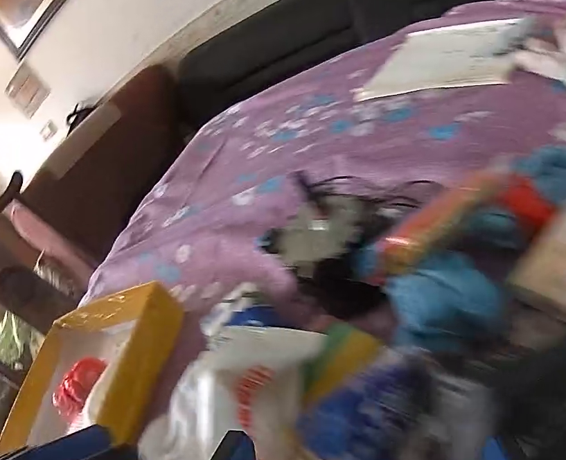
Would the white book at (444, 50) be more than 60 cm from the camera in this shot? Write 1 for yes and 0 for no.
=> 0
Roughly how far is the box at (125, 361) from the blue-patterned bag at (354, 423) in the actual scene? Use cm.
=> ~20.8 cm
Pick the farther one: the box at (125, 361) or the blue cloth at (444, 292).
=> the box
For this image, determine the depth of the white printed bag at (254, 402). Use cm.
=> ~19.0 cm
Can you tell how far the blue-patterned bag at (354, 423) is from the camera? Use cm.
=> ~16.0 cm
